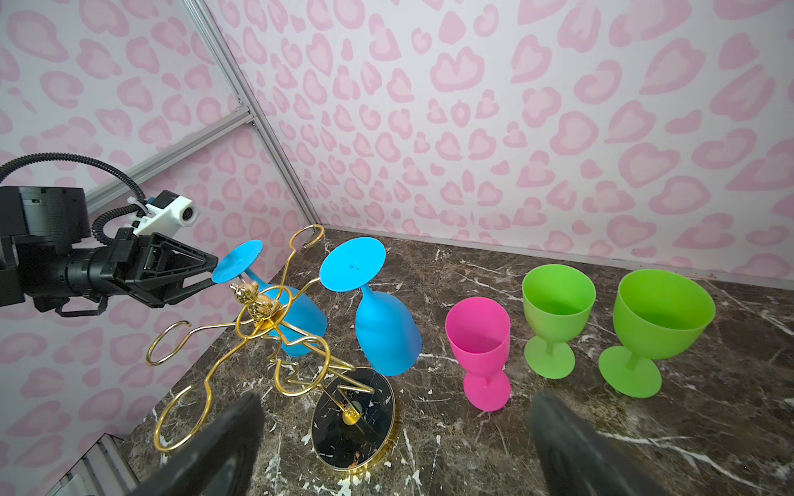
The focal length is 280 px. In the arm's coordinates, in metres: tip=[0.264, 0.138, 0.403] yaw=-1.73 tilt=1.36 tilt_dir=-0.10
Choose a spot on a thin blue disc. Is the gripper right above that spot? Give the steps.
Thin blue disc: at (351, 267)
Going straight down, the gripper lands: below the picture
Gap right in the picture ≈ -0.074 m
Gap up in the picture ≈ 0.183 m
Picture right, in the arm's axes = (cos(yaw), sin(yaw)) = (cos(-1.73), sin(-1.73)) = (-0.159, -0.987)
Picture up, in the arm's axes = (-sin(yaw), cos(yaw)) = (0.987, -0.159)
Move = gap right × picture right + gap up × picture up = -0.074 × (-0.159, -0.987) + 0.183 × (0.987, -0.159) = (0.192, 0.044) m
Target = tip + move = (0.264, 0.138) + (0.192, 0.044) = (0.456, 0.182) m
Distance to move = √(0.192² + 0.044²) = 0.197 m
Lined up (within 0.02 m)? 0.197 ≥ 0.02, so no
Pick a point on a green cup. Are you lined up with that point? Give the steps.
Green cup: at (558, 290)
Going straight down, the gripper lands: below the picture
Gap right in the picture ≈ 0.173 m
Gap up in the picture ≈ 0.231 m
Picture right, in the arm's axes = (cos(yaw), sin(yaw)) = (cos(-1.73), sin(-1.73)) = (-0.159, -0.987)
Picture up, in the arm's axes = (-sin(yaw), cos(yaw)) = (0.987, -0.159)
Move = gap right × picture right + gap up × picture up = 0.173 × (-0.159, -0.987) + 0.231 × (0.987, -0.159) = (0.200, -0.207) m
Target = tip + move = (0.264, 0.138) + (0.200, -0.207) = (0.464, -0.069) m
Distance to move = √(0.200² + (-0.207)²) = 0.288 m
Lined up (within 0.02 m)? 0.288 ≥ 0.02, so no
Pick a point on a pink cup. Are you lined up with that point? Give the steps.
Pink cup: at (478, 319)
Going straight down, the gripper lands: below the picture
Gap right in the picture ≈ 0.052 m
Gap up in the picture ≈ 0.207 m
Picture right, in the arm's axes = (cos(yaw), sin(yaw)) = (cos(-1.73), sin(-1.73)) = (-0.159, -0.987)
Picture up, in the arm's axes = (-sin(yaw), cos(yaw)) = (0.987, -0.159)
Move = gap right × picture right + gap up × picture up = 0.052 × (-0.159, -0.987) + 0.207 × (0.987, -0.159) = (0.196, -0.084) m
Target = tip + move = (0.264, 0.138) + (0.196, -0.084) = (0.460, 0.054) m
Distance to move = √(0.196² + (-0.084)²) = 0.213 m
Lined up (within 0.02 m)? 0.213 ≥ 0.02, so no
